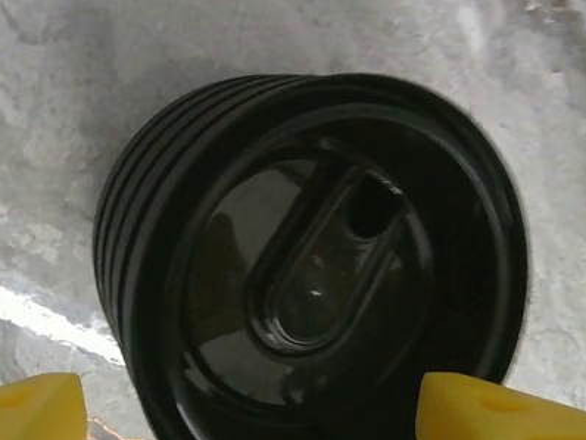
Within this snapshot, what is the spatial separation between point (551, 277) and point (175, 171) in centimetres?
18.1

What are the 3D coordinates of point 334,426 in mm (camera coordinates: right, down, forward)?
(9, 47, 137)

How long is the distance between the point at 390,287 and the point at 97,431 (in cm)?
10.4

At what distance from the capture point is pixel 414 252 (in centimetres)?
14.8

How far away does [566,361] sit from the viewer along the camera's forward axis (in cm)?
24.9

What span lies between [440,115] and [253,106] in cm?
4.1

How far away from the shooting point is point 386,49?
0.18 meters

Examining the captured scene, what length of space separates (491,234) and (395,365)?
0.134ft

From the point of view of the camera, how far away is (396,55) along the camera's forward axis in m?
0.18

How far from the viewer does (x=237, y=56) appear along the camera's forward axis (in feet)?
0.54

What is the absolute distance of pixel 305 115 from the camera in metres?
0.11

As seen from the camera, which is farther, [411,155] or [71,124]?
[71,124]

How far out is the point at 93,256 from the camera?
0.16 meters

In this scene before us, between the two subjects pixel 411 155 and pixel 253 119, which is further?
pixel 411 155

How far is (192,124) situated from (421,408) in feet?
0.22

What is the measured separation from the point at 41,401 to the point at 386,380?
0.298ft

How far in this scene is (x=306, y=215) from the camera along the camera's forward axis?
5.13 inches

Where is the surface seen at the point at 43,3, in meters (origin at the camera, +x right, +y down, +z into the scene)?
(-0.064, -0.055, 0.140)

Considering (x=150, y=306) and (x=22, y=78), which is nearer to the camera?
(x=150, y=306)

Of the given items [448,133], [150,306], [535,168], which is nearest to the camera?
[150,306]

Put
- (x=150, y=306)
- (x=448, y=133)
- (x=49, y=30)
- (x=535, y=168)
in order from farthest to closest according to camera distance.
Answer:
1. (x=535, y=168)
2. (x=49, y=30)
3. (x=448, y=133)
4. (x=150, y=306)

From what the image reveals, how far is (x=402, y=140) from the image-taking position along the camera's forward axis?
12.3 centimetres

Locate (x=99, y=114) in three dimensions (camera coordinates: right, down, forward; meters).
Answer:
(-0.053, -0.029, 0.153)
